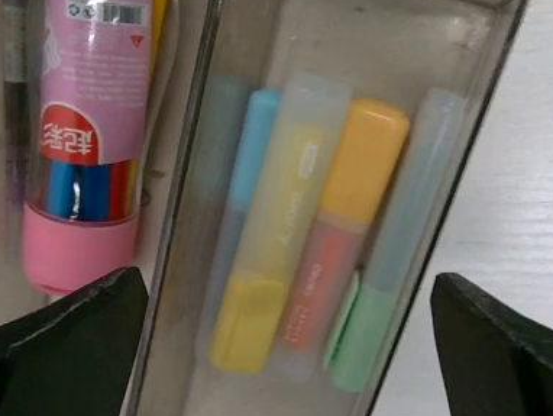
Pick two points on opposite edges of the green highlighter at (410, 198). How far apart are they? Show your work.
True span ≈ 12.1 cm
Edge pixels: (340, 389), (449, 94)
Apparent span = √((449 − 340)² + (389 − 94)²) = 314 px
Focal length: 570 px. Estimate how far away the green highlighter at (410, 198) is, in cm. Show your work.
Depth = focal length × true span ÷ apparent span = 570 × 12.1 ÷ 314 = 22.0 cm
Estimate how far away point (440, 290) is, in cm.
14.3
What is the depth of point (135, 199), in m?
0.223
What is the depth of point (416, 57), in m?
0.205
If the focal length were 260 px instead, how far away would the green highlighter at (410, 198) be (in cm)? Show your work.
Depth = focal length × true span ÷ apparent span = 260 × 12.1 ÷ 314 = 10.0 cm
